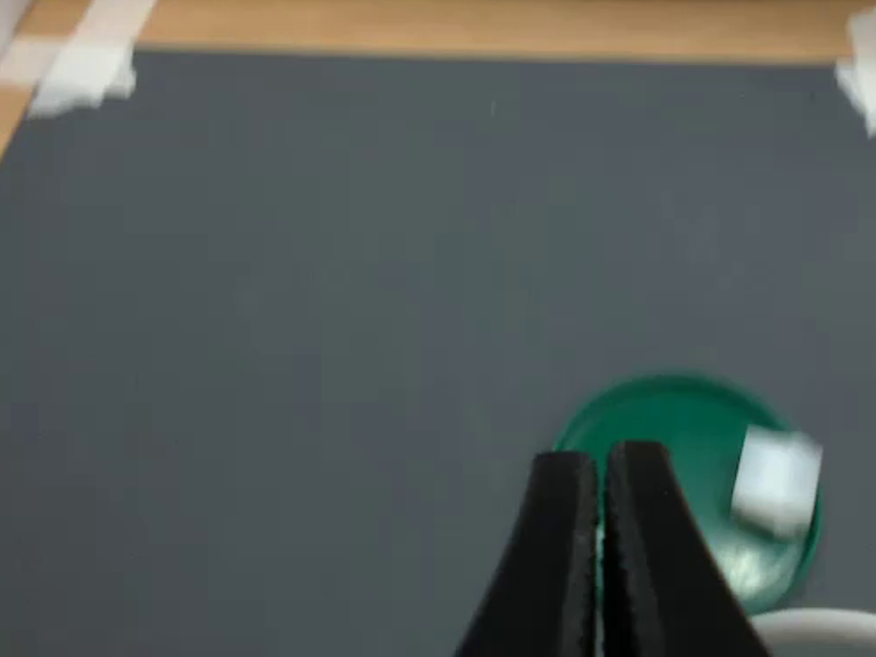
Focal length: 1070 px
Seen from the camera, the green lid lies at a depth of 35 cm.
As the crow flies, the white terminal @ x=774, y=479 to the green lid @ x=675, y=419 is 4 cm.
